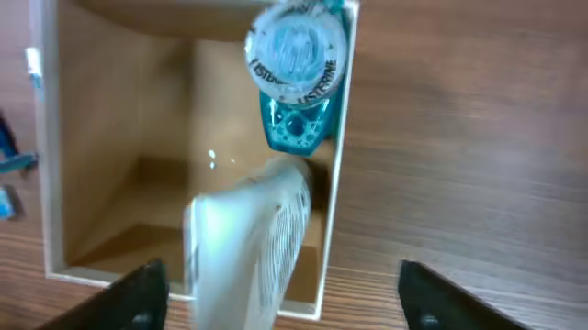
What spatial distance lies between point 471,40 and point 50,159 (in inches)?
12.78

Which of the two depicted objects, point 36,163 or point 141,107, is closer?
point 141,107

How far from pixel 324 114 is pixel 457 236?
0.695 feet

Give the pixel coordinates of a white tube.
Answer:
[244,247]

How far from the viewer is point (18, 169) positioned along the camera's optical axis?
0.302 meters

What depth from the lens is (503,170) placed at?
0.258 m

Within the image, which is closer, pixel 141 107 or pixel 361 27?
pixel 361 27

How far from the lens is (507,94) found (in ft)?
0.817

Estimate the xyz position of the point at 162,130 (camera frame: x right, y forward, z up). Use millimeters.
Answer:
(-122, 281, 31)

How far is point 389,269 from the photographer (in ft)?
0.923

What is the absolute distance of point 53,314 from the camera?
0.325 m

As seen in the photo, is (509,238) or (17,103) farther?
(17,103)

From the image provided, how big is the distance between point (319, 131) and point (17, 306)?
0.407 meters

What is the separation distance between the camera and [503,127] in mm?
253

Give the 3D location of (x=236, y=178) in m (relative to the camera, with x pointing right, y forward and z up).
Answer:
(-0.051, 0.280, -0.014)

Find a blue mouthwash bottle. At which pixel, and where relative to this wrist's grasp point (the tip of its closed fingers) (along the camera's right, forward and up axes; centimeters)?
[296,55], offset (0.2, 1.4, 7.4)

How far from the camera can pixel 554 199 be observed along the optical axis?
0.258 meters

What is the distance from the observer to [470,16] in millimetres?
243

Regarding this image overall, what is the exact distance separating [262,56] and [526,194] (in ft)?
0.896
